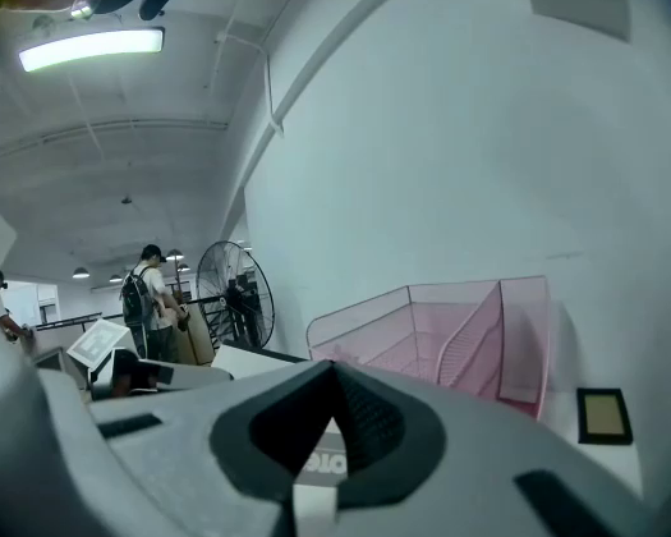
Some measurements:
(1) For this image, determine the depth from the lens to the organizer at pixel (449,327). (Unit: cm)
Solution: It's roughly 39.8 centimeters from the lens.
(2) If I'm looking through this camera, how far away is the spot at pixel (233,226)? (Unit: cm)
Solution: 301.4 centimeters, roughly.
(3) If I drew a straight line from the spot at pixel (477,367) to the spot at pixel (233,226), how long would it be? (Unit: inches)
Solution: Around 137.9 inches.
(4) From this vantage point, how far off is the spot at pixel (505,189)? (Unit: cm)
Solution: About 30.7 centimeters from the camera.
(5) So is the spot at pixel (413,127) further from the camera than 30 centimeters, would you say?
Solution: yes
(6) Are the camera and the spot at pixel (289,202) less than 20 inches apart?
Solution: no
